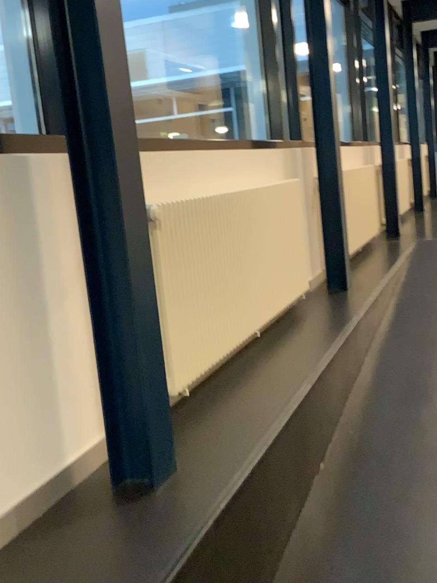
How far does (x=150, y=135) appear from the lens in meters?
3.02

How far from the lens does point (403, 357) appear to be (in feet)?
14.1

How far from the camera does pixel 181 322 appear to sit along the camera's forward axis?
2899 millimetres

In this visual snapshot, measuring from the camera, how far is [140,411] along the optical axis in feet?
7.27

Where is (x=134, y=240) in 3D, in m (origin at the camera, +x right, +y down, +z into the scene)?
(-0.25, -0.15, 2.17)

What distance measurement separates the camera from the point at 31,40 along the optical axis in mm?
2398

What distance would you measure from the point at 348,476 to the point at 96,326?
1.43 meters

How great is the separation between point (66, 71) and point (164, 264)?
0.83 metres

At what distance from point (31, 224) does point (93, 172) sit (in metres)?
0.24

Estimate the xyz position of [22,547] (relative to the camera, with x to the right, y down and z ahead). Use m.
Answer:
(-0.52, 0.68, 1.95)

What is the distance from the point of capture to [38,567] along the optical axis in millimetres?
1836

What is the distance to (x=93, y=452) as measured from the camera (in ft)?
8.07

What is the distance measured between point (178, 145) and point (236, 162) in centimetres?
81

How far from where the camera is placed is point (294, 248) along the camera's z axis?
4.47m

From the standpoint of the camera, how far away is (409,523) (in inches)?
106

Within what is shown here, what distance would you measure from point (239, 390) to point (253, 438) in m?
0.60

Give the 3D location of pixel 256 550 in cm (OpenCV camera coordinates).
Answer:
(12, 83, 234)
